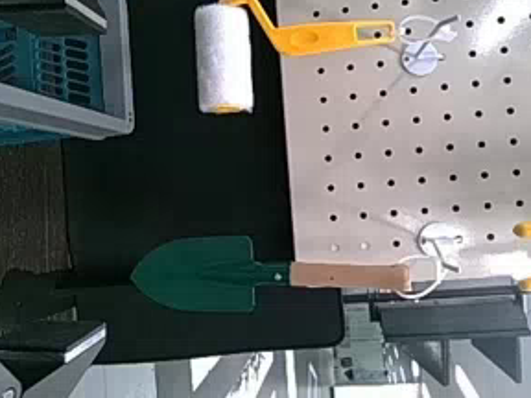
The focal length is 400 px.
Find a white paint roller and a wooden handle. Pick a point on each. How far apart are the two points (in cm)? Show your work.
White paint roller: pixel (224, 58), depth ≈ 30.4 cm
Wooden handle: pixel (314, 275), depth ≈ 29.9 cm
Difference in the image plane ≈ 17.9 cm
Depth difference = 30.4 - 29.9 = 0.5 cm
Straight-line distance = sqrt(difference in the image plane^2 + depth difference^2) = sqrt(17.9^2 + 0.5^2) = 17.9 cm
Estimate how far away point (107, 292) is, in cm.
44.2
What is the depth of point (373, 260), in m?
0.381
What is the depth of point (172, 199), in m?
0.429
